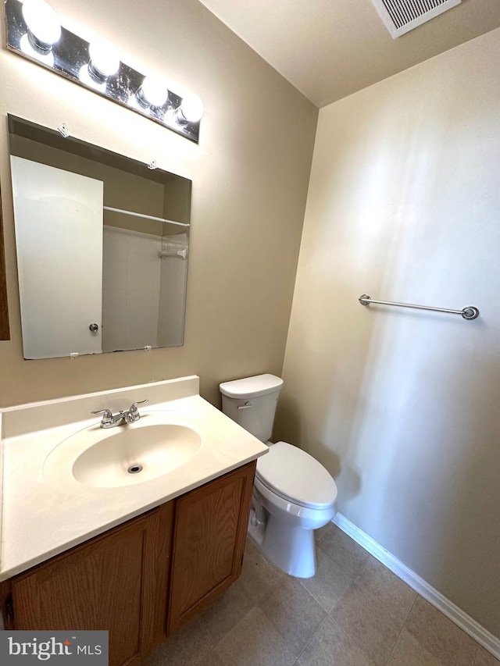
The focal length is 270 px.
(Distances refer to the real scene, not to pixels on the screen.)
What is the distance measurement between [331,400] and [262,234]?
3.43 ft

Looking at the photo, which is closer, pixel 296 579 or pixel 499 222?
pixel 499 222

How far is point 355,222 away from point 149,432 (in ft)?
4.76

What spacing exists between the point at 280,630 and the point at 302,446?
88cm

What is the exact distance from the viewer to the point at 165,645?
1063mm

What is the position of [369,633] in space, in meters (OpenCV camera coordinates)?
(0.52, 1.30, 1.17)

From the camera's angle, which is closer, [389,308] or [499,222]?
[499,222]

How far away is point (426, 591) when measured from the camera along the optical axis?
133 cm

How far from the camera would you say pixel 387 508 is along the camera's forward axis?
1462mm

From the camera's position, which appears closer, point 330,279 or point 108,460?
point 108,460

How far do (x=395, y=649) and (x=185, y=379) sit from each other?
4.73ft

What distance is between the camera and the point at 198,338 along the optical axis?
135cm

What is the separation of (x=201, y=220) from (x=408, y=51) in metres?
1.13

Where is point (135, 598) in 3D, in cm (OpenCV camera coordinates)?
(-34, 80, 81)

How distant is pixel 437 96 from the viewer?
3.85 feet

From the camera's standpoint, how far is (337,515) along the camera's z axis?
1.70m

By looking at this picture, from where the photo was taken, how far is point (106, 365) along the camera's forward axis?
1095mm

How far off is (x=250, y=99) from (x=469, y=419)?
1.74 m

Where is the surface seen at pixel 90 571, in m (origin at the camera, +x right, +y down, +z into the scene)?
(-0.41, 0.61, 0.69)

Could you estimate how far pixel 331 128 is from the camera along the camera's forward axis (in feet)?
5.00

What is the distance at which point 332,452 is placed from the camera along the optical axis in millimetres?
1675
